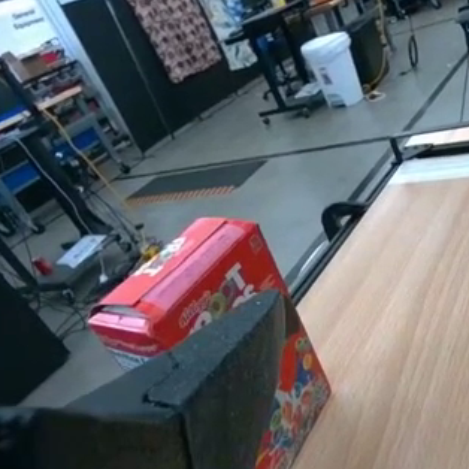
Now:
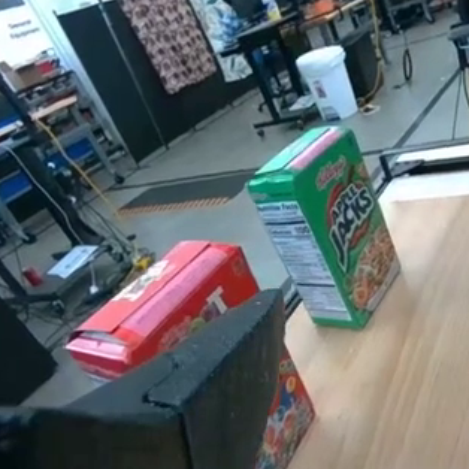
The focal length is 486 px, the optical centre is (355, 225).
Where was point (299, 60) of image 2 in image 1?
[304, 47]
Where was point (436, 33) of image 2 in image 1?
[442, 18]
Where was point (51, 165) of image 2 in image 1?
[59, 154]
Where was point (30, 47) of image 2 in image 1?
[35, 36]
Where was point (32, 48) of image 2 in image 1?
[36, 38]
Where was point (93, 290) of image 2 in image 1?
[102, 279]
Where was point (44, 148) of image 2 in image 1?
[51, 138]
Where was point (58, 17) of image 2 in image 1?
[62, 6]
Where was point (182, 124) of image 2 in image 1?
[187, 113]
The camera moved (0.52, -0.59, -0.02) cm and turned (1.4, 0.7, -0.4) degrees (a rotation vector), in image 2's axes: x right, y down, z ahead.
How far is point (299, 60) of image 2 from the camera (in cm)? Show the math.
Match in image 1: (304, 47)
Lens distortion: small
Without the rotation = (304, 47) rotated by (-1.4, -0.7, 0.4) degrees = (300, 60)
Disparity in x = 300 - 299 = 1 px, too small to triangulate
Depth ~ 412.5 cm
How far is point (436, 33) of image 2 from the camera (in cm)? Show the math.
Match in image 1: (442, 18)
Lens distortion: small
Without the rotation = (442, 18) rotated by (-1.4, -0.7, 0.4) degrees = (436, 33)
Disparity in x = 436 - 436 = 0 px, too small to triangulate
Depth ~ 540.8 cm
